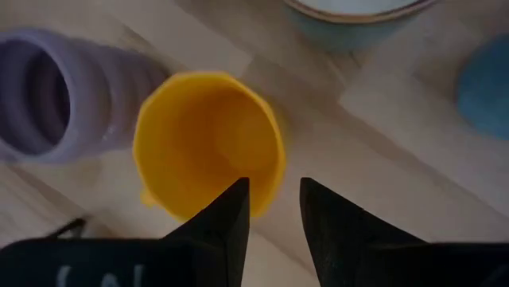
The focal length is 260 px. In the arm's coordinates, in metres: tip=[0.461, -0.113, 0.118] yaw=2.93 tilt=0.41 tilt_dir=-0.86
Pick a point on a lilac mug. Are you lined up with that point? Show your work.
Lilac mug: pixel (48, 95)
Spot straight below the gripper: (314, 153)
Offset right in the image: about -0.169 m
Offset up in the image: about 0.047 m
Image right, in the arm's axes = (cos(yaw), sin(yaw)) = (cos(2.93), sin(2.93)) = (-0.978, 0.210)
Image up, in the arm's axes = (-sin(yaw), cos(yaw)) = (-0.210, -0.978)
Move = offset right * image right + offset up * image up = -0.169 * (-0.978, 0.210) + 0.047 * (-0.210, -0.978) = (0.155, -0.081) m
New position = tip + move = (0.461, -0.113) + (0.155, -0.081) = (0.616, -0.194) m
Length of the move = sqrt(0.155^2 + (-0.081)^2) = 0.175 m
Lined up (within 0.02 m)? 0.175 >= 0.02, so no
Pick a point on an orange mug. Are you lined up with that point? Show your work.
Orange mug: pixel (206, 143)
Spot straight below the gripper: (314, 153)
Offset right in the image: about -0.086 m
Offset up in the image: about 0.009 m
Image right, in the arm's axes = (cos(yaw), sin(yaw)) = (cos(2.93), sin(2.93)) = (-0.978, 0.210)
Image up, in the arm's axes = (-sin(yaw), cos(yaw)) = (-0.210, -0.978)
Move = offset right * image right + offset up * image up = -0.086 * (-0.978, 0.210) + 0.009 * (-0.210, -0.978) = (0.082, -0.027) m
New position = tip + move = (0.461, -0.113) + (0.082, -0.027) = (0.543, -0.140) m
Length of the move = sqrt(0.082^2 + (-0.027)^2) = 0.086 m
Lined up (within 0.02 m)? 0.086 >= 0.02, so no
